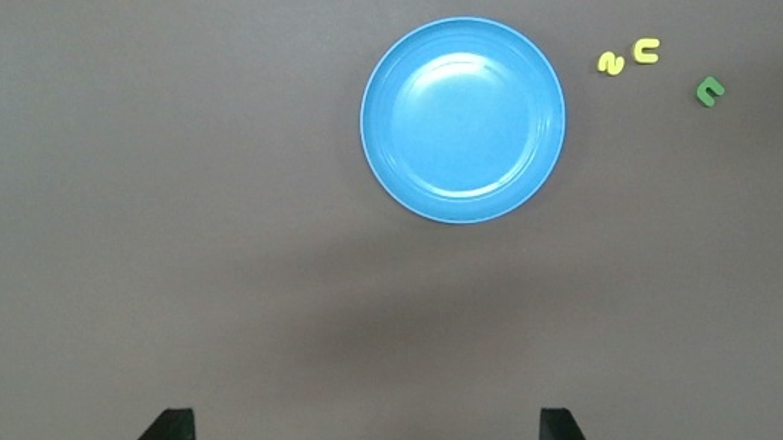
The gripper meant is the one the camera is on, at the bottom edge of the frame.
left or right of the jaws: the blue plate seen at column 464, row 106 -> Right
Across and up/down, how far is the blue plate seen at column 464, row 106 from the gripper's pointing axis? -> 0.067 m right; 0.117 m up
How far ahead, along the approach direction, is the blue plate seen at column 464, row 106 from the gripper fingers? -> 0.427 m
